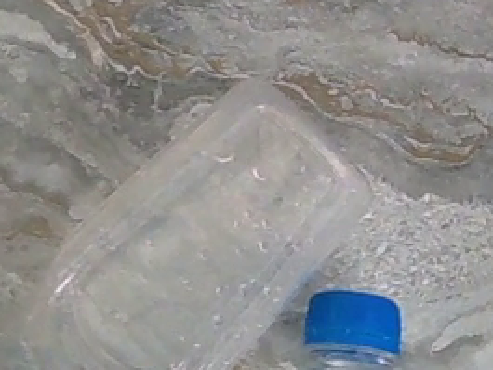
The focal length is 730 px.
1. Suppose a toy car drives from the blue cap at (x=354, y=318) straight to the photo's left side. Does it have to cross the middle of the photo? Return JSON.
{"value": "yes"}
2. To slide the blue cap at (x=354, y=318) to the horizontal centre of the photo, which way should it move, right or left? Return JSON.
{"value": "left"}
